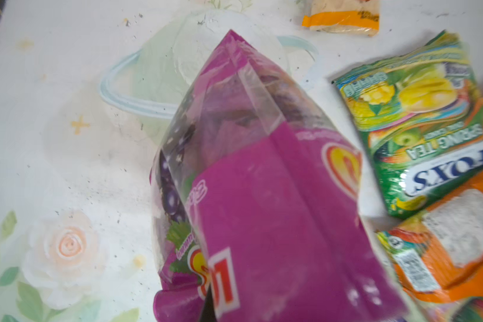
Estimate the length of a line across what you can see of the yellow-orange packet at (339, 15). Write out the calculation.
Physical size ≈ 8.2 cm
Edges: (310, 15), (379, 17)
Size in the image = √((379 - 310)² + (17 - 15)²) = 69 px
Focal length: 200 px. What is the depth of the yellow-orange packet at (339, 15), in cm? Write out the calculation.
Distance from the camera = focal length × physical size / size in the image = 200 × 8.2 / 69 = 23.8 cm
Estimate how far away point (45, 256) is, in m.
0.227
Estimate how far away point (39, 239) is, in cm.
23.0
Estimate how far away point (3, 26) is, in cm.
27.1
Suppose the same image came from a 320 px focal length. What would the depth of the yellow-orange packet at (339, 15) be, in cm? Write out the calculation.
Distance from the camera = focal length × physical size / size in the image = 320 × 8.2 / 69 = 38.0 cm
